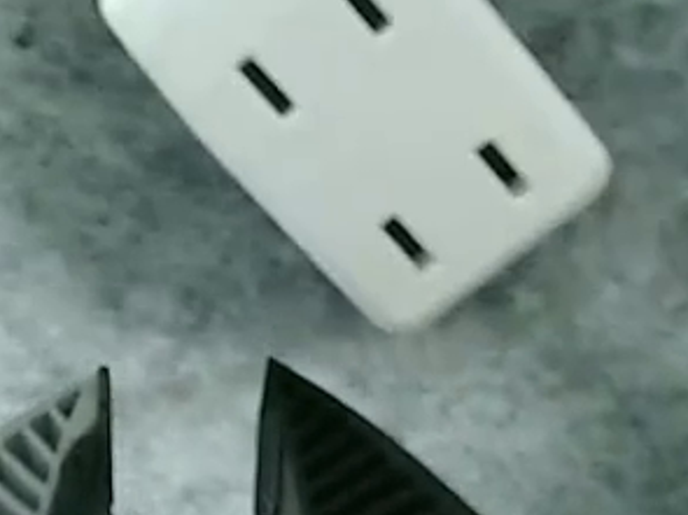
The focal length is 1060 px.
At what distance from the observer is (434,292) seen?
98mm

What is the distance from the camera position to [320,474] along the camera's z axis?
0.348ft

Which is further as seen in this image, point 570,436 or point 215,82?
point 570,436

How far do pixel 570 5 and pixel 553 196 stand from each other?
22 millimetres

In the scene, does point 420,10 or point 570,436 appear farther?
point 570,436

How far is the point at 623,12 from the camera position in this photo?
0.107 metres

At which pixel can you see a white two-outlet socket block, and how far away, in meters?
[360,64], 0.091 meters

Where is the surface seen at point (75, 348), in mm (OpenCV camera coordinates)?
(-30, 10, 115)

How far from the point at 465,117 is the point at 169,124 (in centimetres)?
3.2

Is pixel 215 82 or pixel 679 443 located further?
pixel 679 443

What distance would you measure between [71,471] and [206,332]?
21 mm

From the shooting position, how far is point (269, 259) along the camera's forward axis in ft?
0.372

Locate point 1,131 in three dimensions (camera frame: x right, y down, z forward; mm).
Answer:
(-36, -13, 108)

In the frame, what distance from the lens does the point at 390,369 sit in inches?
4.64

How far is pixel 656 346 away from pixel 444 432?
0.96 inches

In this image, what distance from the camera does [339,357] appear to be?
117 millimetres

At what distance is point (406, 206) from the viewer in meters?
0.095

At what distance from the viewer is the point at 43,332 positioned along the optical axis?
115 millimetres
